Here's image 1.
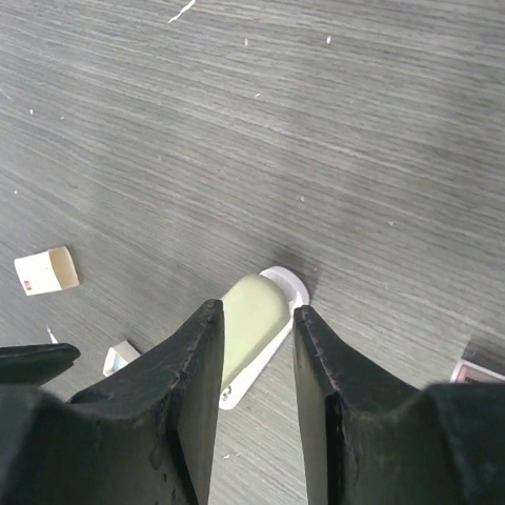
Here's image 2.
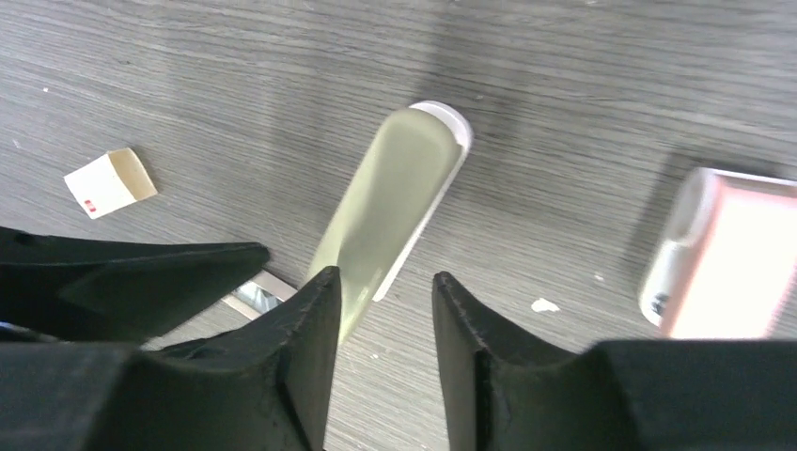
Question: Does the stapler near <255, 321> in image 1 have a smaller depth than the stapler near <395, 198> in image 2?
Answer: no

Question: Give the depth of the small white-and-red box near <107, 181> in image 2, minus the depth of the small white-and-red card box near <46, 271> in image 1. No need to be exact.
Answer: -4 inches

